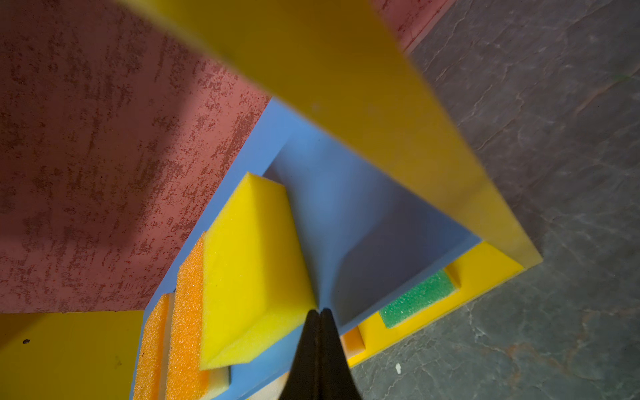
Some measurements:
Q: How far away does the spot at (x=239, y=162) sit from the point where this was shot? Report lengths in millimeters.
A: ~247 millimeters
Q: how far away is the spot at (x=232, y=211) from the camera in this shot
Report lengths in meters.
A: ~0.145 meters
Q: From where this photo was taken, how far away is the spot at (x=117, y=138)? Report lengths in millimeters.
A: ~294 millimeters
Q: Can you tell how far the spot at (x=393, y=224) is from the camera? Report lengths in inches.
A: ~3.7 inches
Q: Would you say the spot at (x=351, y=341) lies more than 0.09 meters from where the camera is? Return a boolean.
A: true
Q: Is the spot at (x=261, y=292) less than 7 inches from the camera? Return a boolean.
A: true
